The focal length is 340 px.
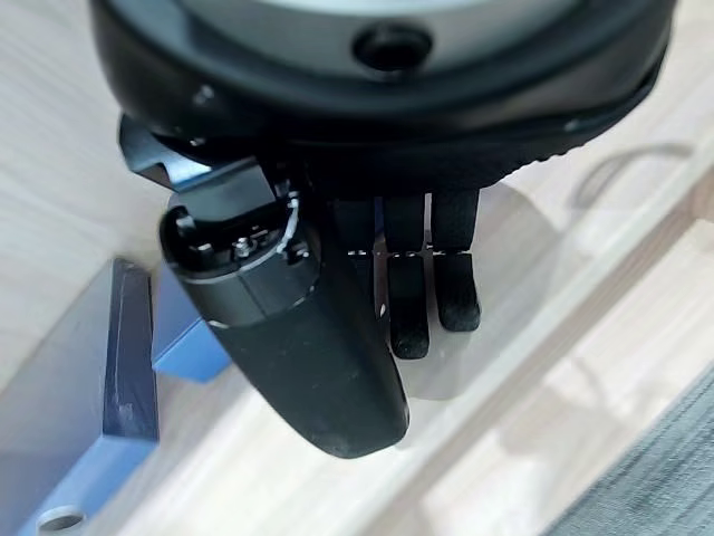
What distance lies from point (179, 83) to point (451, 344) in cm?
13.6

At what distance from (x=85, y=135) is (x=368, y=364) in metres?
0.345

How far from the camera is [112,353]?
258mm

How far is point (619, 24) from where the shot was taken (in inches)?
1.70

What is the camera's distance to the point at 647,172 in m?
0.138

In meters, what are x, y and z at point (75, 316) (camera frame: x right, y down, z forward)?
(-0.271, 0.035, 0.327)

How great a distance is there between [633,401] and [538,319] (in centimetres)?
6.2

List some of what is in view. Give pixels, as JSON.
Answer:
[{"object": "blue folder", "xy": [99, 390]}]

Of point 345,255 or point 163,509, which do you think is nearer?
point 345,255

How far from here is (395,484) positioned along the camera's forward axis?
13.9 cm

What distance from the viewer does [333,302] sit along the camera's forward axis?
0.207 ft

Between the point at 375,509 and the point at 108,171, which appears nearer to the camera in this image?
the point at 375,509

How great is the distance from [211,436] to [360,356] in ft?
0.596

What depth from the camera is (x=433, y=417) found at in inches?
5.48

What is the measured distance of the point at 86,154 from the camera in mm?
293

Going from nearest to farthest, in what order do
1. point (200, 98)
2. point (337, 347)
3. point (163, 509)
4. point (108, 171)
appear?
point (200, 98)
point (337, 347)
point (163, 509)
point (108, 171)

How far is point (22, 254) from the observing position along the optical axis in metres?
0.303

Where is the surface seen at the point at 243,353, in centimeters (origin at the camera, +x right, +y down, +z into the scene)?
(-2.1, 1.4, 6.3)
